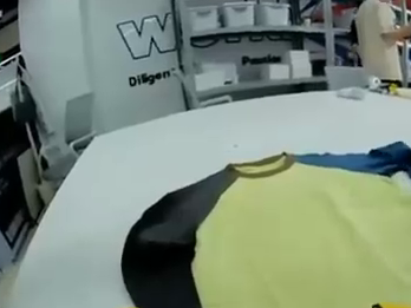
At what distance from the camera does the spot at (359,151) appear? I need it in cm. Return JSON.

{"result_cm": 48.0}

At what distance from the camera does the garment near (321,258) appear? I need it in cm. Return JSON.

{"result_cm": 23.7}

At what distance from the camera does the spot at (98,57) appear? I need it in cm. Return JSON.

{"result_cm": 236.8}

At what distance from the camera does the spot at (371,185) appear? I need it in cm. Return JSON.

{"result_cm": 34.3}

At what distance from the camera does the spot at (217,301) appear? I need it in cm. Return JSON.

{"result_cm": 20.9}

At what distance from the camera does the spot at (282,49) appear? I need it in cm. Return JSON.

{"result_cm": 284.0}

